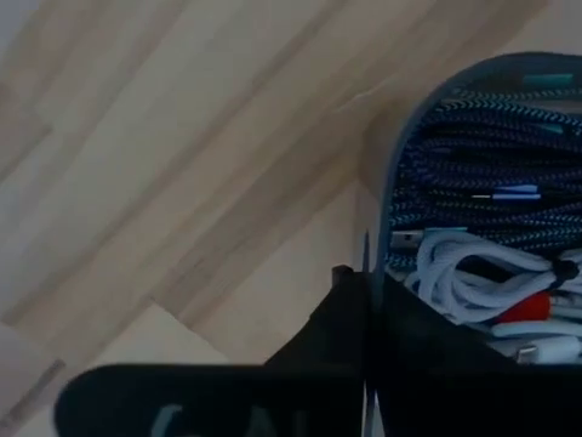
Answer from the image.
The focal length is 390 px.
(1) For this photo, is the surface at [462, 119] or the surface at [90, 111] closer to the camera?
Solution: surface at [462, 119]
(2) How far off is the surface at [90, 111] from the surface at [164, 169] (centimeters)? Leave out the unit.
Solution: 3.2
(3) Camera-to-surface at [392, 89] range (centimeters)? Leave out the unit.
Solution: 14.4
